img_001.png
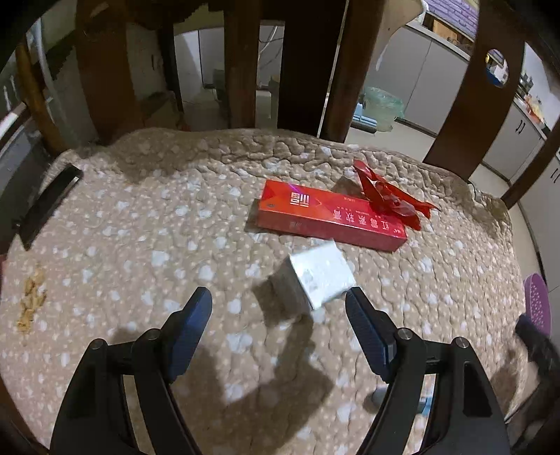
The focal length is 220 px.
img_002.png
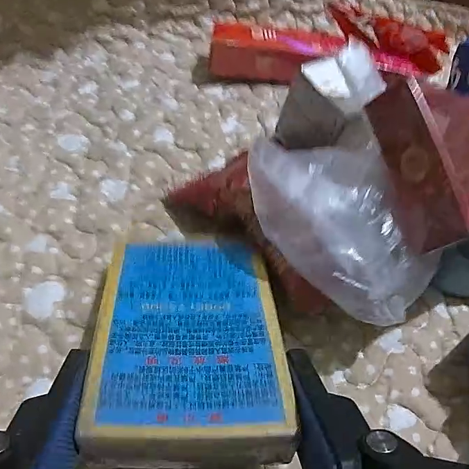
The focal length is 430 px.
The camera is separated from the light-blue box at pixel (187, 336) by 0.118 m.
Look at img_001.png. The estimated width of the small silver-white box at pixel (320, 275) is 0.035 m.
